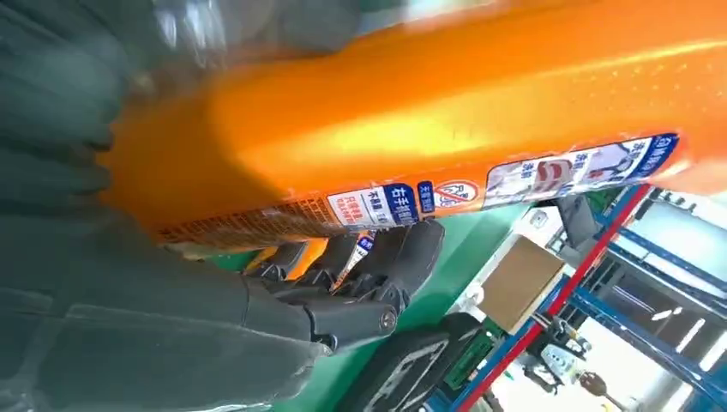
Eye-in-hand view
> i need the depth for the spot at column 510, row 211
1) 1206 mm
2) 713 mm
2)
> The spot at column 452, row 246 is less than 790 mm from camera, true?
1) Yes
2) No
1)
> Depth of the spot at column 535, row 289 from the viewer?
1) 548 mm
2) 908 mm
2)
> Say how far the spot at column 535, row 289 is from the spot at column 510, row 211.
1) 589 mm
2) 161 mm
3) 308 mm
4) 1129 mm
3)
